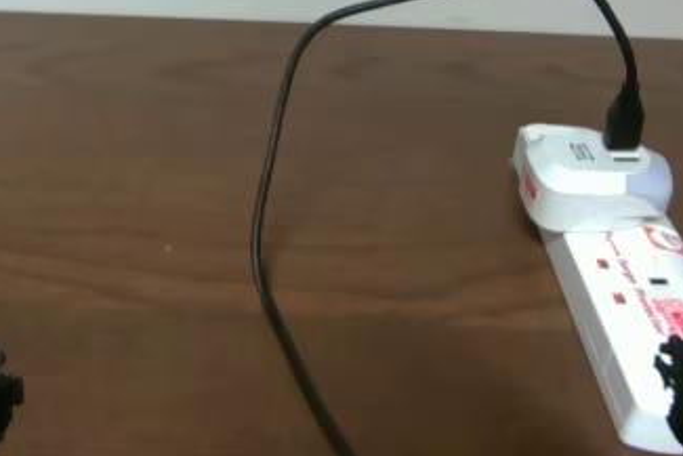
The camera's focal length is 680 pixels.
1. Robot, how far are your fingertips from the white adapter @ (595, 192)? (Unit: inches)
The white adapter @ (595, 192) is 10.5 inches away.
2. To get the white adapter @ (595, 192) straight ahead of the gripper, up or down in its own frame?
It's down.
